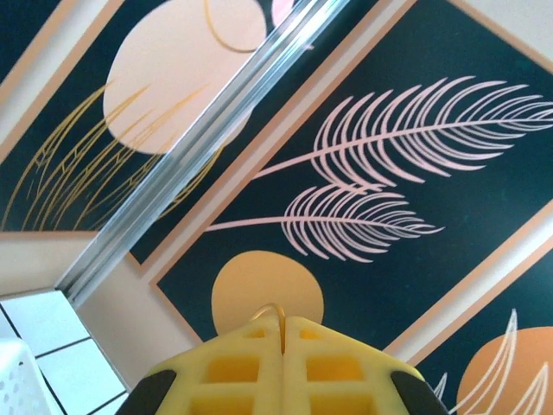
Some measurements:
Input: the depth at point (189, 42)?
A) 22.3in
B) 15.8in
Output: B) 15.8in
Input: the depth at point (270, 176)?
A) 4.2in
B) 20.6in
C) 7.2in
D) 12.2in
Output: B) 20.6in
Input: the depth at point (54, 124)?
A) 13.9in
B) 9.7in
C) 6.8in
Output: A) 13.9in
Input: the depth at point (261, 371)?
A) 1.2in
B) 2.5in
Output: B) 2.5in
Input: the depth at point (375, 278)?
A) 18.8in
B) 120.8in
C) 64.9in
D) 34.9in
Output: A) 18.8in
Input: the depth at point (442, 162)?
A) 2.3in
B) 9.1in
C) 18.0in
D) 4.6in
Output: C) 18.0in
